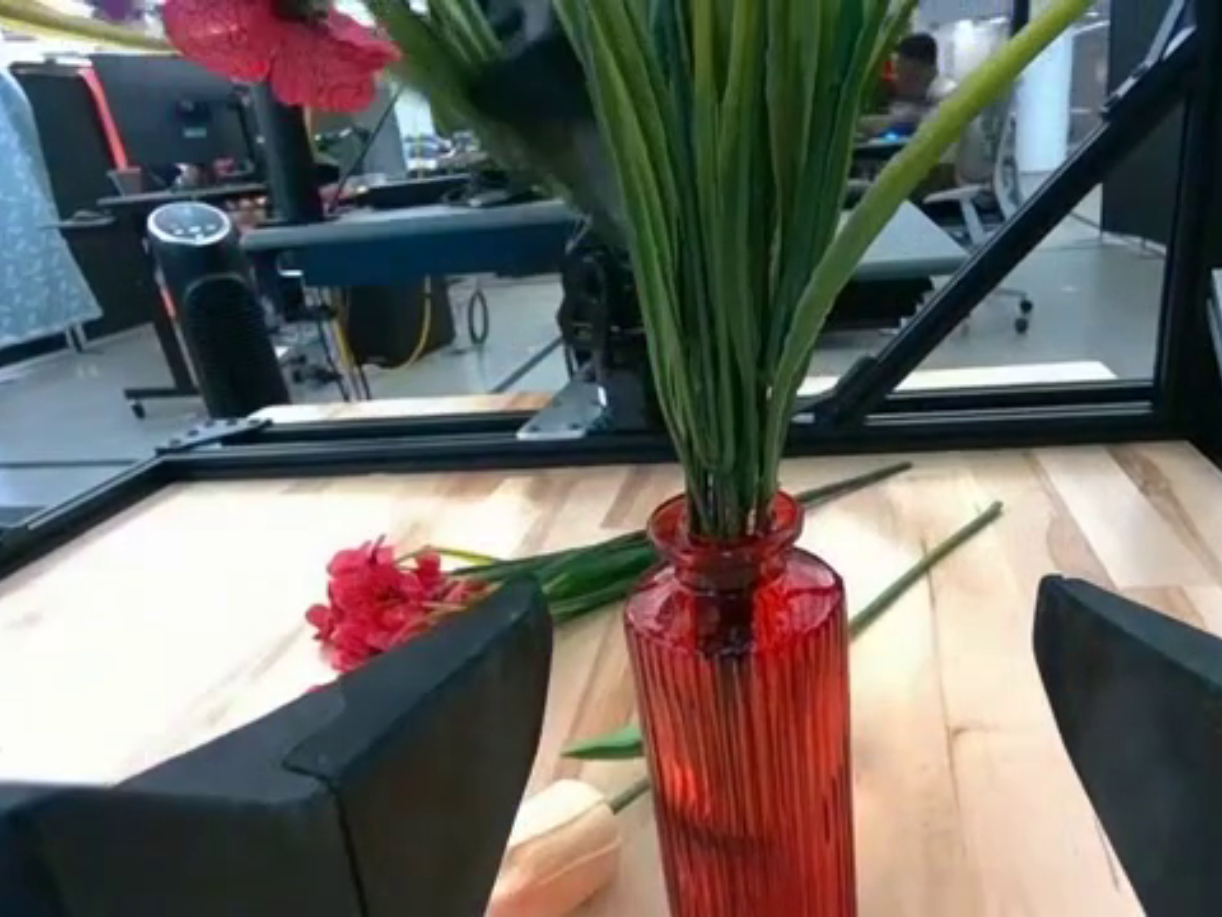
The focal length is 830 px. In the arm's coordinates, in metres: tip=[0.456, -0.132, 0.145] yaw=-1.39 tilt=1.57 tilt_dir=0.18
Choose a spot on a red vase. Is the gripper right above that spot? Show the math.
Red vase: pixel (734, 612)
Going straight down, the gripper lands: below the image
Error right in the image ≈ -0.009 m
Error up in the image ≈ 0.056 m
Image right, in the arm's axes = (cos(yaw), sin(yaw)) = (cos(-1.39), sin(-1.39)) = (0.180, -0.984)
Image up, in the arm's axes = (-sin(yaw), cos(yaw)) = (0.984, 0.180)
Move = error right · image right + error up · image up = -0.009 · (0.180, -0.984) + 0.056 · (0.984, 0.180) = (0.053, 0.019) m
New position = tip + move = (0.456, -0.132) + (0.053, 0.019) = (0.509, -0.113) m
Length of the move = √(0.053² + 0.019²) = 0.056 m
Lined up (within 0.02 m)? 0.056 ≥ 0.02, so no
